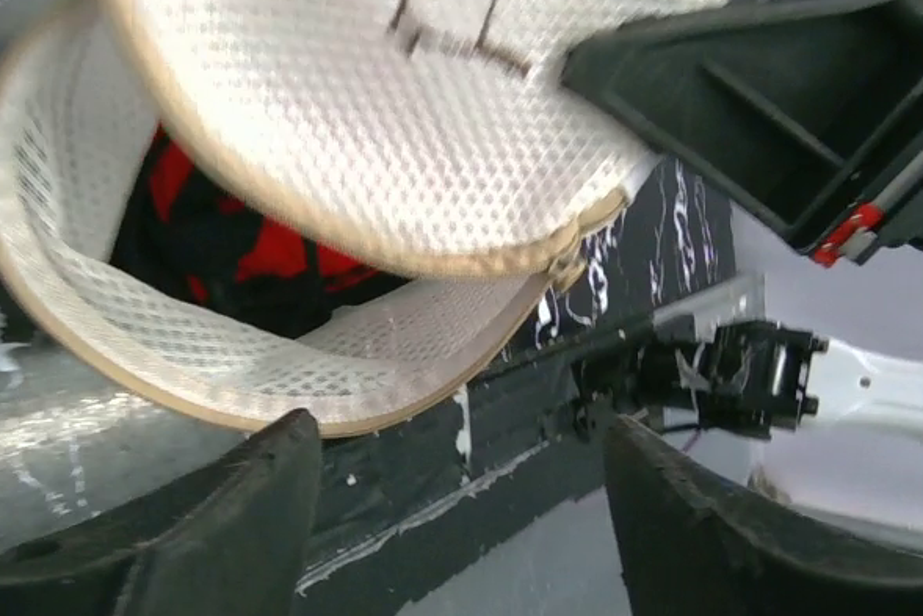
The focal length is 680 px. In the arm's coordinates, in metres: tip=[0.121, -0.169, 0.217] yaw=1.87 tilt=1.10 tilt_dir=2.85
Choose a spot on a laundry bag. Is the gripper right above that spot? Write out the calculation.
Laundry bag: pixel (397, 132)
Spot straight below the gripper: (111, 372)
Offset right in the image ≈ 0.009 m
Offset up in the image ≈ 0.070 m
Image right, in the arm's axes = (cos(yaw), sin(yaw)) = (cos(1.87), sin(1.87)) = (-0.295, 0.956)
Image up, in the arm's axes = (-sin(yaw), cos(yaw)) = (-0.956, -0.295)
Move = offset right * image right + offset up * image up = 0.009 * (-0.295, 0.956) + 0.070 * (-0.956, -0.295) = (-0.070, -0.012) m
Goal = tip + move = (0.121, -0.169) + (-0.070, -0.012) = (0.051, -0.181) m
Length of the move = sqrt((-0.070)^2 + (-0.012)^2) = 0.071 m
Lined up (within 0.02 m)? 0.071 >= 0.02, so no
